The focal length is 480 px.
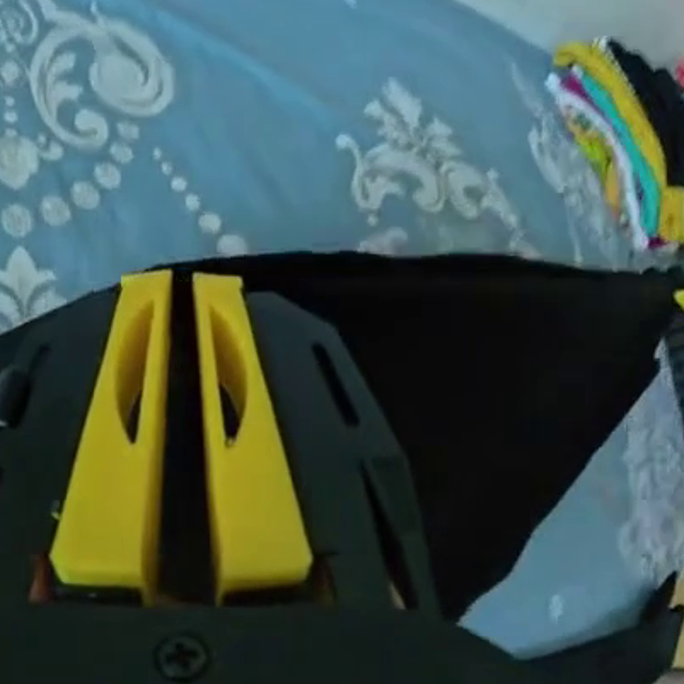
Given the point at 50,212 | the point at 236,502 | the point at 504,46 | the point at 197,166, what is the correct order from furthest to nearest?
the point at 504,46
the point at 197,166
the point at 50,212
the point at 236,502

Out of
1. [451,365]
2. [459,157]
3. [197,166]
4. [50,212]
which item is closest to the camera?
[50,212]

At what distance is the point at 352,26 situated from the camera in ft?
1.360

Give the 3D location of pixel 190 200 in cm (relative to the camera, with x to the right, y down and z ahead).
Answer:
(-8.3, -8.0, 25.3)

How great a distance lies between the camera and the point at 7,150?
7.59 inches

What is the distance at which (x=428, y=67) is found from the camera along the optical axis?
47.5 centimetres

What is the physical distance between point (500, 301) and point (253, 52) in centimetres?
27.6

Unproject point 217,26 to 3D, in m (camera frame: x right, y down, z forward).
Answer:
(-0.080, -0.240, 0.309)

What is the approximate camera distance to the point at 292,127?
320 millimetres

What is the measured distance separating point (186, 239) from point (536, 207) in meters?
0.412

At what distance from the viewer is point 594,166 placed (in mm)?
681

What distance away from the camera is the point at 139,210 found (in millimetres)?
233

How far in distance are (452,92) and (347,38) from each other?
0.463ft

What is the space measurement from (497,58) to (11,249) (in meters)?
0.679

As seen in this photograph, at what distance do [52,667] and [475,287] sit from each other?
0.371 meters

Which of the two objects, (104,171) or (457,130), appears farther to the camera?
(457,130)

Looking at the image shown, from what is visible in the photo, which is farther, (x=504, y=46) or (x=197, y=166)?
(x=504, y=46)

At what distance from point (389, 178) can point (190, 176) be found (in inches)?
6.62

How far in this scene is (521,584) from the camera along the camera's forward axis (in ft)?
1.090

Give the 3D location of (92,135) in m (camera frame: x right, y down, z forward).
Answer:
(-0.134, -0.117, 0.226)

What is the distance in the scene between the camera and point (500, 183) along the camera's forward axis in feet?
1.564

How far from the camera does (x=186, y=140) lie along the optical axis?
0.263 metres

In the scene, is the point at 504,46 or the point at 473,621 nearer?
the point at 473,621
